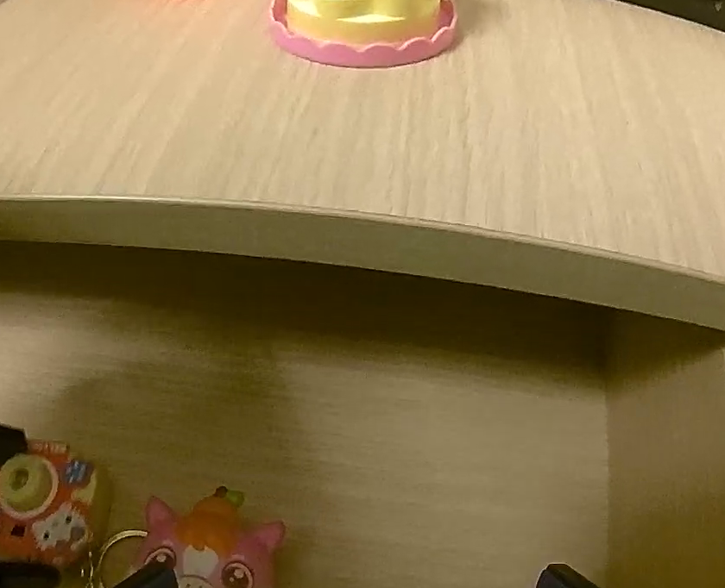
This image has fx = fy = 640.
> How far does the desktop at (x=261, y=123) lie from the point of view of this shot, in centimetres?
17.3
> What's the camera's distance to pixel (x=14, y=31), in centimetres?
20.5
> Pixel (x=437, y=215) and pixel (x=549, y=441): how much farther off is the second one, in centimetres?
8.5
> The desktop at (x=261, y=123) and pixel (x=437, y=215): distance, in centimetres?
5.5
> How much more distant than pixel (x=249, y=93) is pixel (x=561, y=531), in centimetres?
4.1
